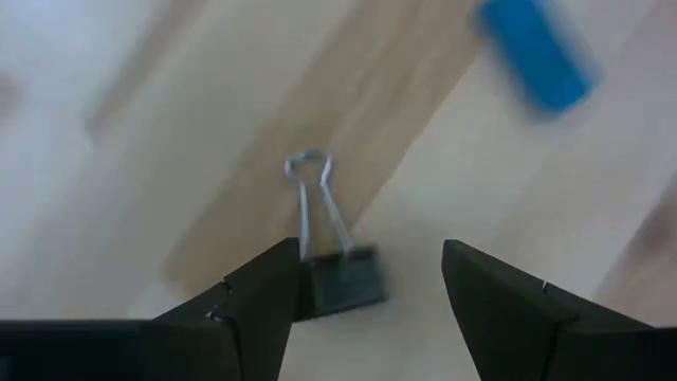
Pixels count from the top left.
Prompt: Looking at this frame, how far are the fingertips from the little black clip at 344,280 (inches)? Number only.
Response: 0.5

